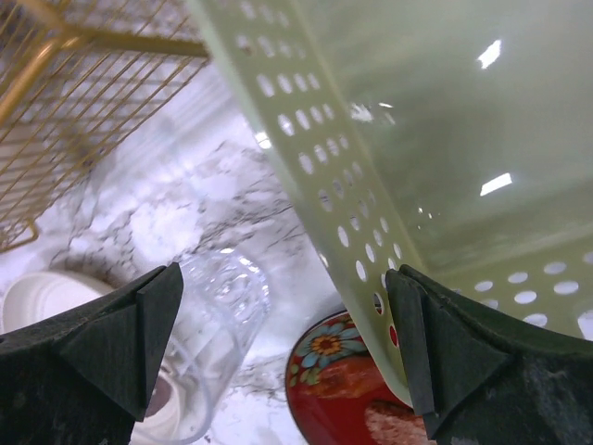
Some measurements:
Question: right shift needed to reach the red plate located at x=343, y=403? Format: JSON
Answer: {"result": true}

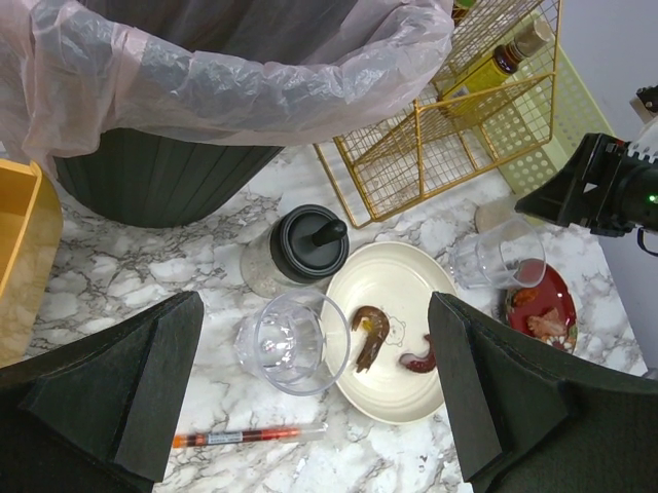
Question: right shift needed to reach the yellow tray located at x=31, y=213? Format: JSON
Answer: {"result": false}

